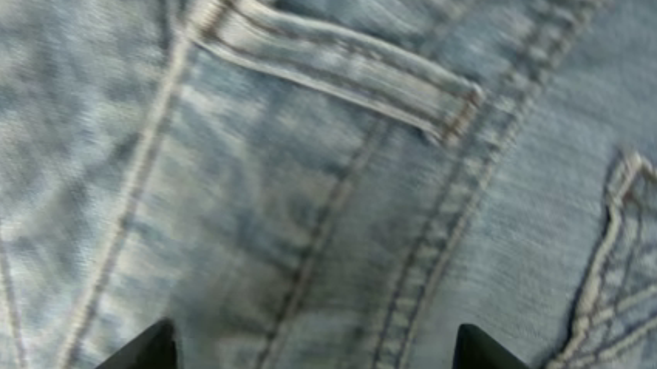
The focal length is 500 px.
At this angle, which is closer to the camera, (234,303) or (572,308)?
(234,303)

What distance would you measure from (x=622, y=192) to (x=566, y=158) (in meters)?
0.02

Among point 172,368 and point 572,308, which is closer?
point 172,368

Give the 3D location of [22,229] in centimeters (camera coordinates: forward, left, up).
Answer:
(11.3, 7.0, -1.0)

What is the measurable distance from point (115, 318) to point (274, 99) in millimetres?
65

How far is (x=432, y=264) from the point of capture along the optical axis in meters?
0.13

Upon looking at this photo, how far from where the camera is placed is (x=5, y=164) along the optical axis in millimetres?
109

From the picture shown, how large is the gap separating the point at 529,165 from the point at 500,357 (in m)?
0.07

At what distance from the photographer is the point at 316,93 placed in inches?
4.61

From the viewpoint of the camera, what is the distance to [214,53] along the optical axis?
11.1 centimetres

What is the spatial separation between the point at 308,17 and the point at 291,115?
0.02m

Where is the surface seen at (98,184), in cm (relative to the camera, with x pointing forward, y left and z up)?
(11.3, 5.2, 0.0)

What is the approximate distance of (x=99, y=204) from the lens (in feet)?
0.37

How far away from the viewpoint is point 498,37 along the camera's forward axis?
0.13m

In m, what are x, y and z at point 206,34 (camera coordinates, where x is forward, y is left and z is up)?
(0.110, 0.027, 0.033)

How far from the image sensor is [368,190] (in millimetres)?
126

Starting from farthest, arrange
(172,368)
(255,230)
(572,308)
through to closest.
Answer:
(572,308) > (255,230) > (172,368)

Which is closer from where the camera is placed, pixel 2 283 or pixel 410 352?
pixel 2 283

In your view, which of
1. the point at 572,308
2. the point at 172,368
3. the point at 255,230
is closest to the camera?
the point at 172,368

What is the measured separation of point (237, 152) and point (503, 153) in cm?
6.9

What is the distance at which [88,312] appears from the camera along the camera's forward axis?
119 millimetres

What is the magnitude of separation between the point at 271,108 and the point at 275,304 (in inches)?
1.96

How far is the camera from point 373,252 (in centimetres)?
13.0
